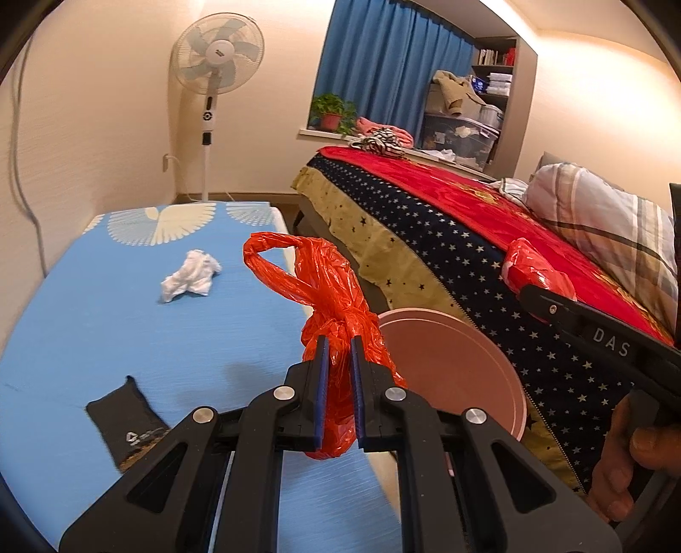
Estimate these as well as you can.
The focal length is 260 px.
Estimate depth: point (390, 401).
74 mm
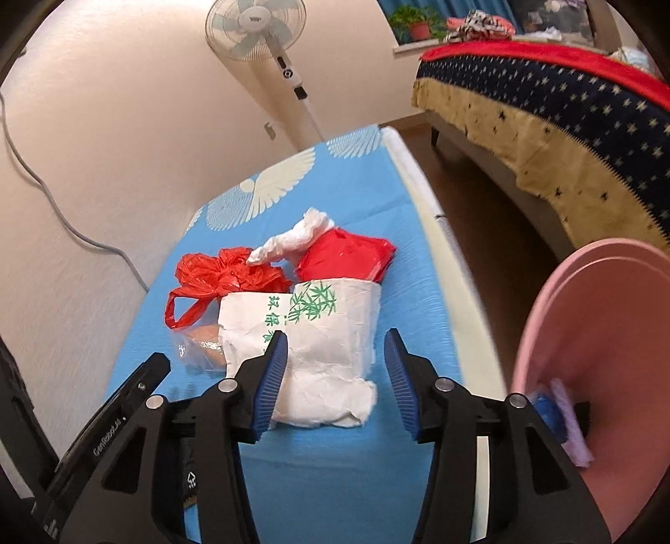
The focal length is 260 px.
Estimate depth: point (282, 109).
1203 mm
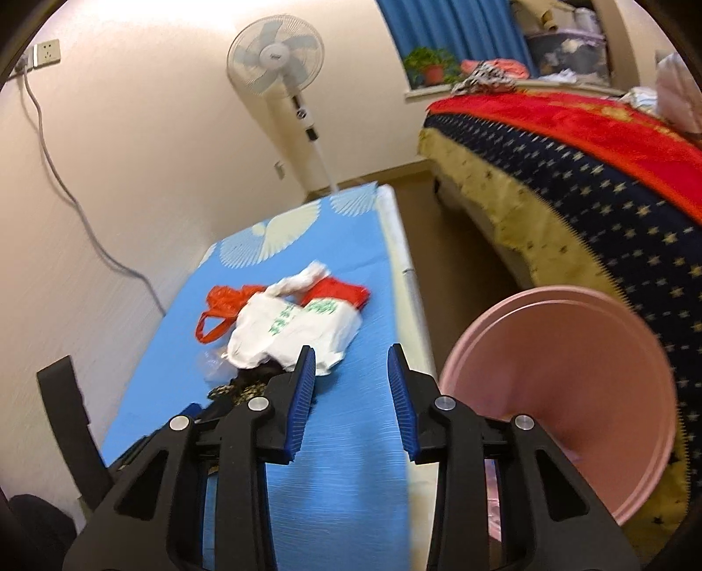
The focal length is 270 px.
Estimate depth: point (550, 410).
286 mm
